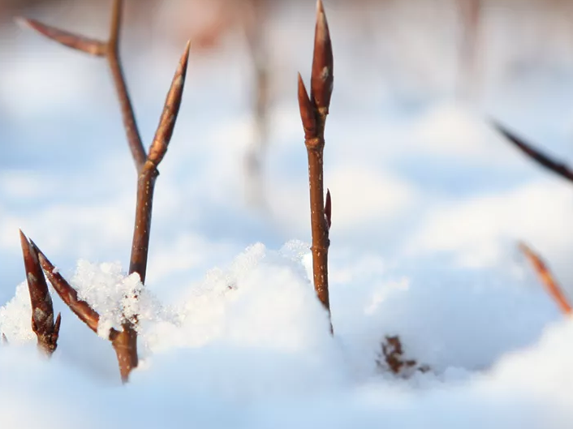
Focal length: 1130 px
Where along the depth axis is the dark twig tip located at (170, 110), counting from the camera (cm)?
16.7 centimeters
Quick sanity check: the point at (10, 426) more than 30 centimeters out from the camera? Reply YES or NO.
NO
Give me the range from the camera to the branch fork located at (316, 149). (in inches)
6.4 inches
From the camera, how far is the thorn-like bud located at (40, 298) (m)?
0.170 meters
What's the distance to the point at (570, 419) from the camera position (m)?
0.145 meters
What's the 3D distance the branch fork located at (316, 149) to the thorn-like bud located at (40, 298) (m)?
0.048 meters
